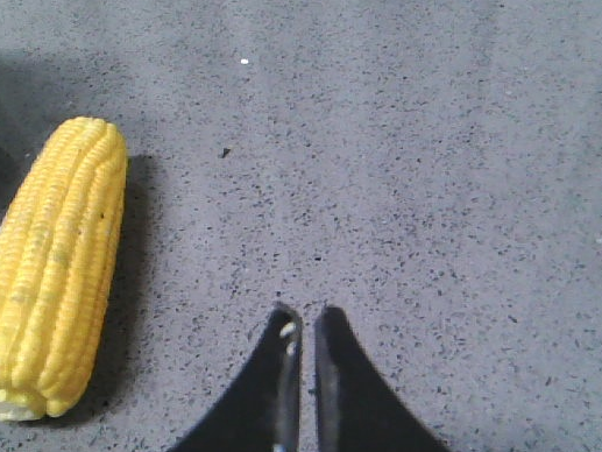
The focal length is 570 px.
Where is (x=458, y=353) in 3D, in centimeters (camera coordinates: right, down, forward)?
(6.4, 5.2, 23.7)

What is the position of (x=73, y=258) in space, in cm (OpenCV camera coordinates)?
(-9.3, 1.3, 23.8)

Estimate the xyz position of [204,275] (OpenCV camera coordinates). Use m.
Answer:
(-0.046, 0.023, 0.275)

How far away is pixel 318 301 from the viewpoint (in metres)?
0.259

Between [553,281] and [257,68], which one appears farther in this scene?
[257,68]

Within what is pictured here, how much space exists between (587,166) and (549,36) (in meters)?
0.131

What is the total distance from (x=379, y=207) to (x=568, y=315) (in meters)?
0.100

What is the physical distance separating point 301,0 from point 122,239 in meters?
0.259

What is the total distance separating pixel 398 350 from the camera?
0.788ft

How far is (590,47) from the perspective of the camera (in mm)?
372

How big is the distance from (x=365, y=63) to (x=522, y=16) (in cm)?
12.4

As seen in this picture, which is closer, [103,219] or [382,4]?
[103,219]

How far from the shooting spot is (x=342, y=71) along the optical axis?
37.8 centimetres

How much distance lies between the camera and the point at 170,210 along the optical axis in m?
0.306

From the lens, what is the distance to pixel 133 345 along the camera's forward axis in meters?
0.254

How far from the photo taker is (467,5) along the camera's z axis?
0.421 m

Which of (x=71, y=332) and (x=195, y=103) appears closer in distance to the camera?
(x=71, y=332)

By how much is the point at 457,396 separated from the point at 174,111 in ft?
0.800

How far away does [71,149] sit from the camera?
0.277m

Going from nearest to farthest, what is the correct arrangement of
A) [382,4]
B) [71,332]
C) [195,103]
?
[71,332] < [195,103] < [382,4]

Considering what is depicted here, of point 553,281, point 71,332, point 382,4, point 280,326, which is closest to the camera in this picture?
point 280,326

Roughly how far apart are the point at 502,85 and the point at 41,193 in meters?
0.270

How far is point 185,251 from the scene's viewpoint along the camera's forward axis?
0.286 metres
